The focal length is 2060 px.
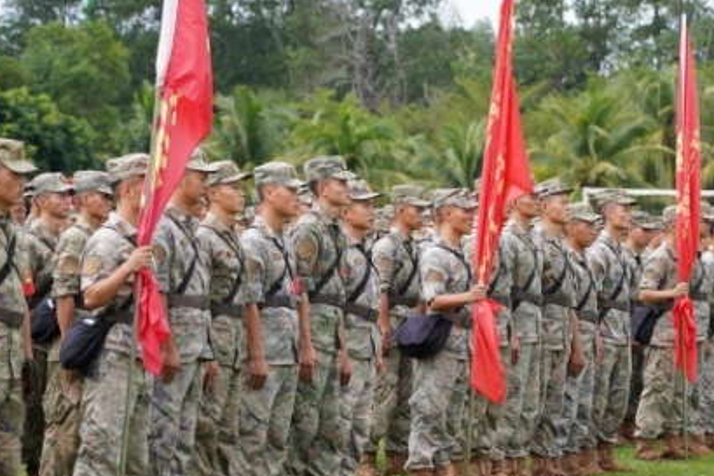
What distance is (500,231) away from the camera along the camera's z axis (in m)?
12.8

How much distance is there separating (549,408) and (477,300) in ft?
7.24

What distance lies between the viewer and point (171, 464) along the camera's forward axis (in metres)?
10.4

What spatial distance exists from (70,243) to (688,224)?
241 inches

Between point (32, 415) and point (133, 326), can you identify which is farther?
point (32, 415)

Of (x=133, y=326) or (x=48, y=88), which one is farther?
(x=48, y=88)

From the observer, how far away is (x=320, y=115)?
172 ft

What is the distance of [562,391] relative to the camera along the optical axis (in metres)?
14.5

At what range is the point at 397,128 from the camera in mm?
50115

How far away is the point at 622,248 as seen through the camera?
1570 centimetres

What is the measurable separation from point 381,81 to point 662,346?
52070 mm

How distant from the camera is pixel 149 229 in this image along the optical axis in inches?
374

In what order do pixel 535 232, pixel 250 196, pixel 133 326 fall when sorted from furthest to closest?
pixel 250 196 > pixel 535 232 > pixel 133 326

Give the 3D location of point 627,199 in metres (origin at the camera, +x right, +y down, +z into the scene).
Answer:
(2.04, -0.29, 15.44)

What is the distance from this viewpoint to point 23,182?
383 inches

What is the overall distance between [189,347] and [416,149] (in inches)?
1441

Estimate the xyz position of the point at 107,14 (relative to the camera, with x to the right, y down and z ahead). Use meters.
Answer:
(-8.71, -7.80, 71.86)

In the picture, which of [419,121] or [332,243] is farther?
[419,121]

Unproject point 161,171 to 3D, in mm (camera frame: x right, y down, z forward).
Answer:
(-912, -310, 9613)

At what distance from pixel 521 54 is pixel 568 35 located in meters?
1.66

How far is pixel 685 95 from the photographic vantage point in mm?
15583

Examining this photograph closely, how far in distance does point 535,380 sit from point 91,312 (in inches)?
190

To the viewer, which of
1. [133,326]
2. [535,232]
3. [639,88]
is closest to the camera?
[133,326]
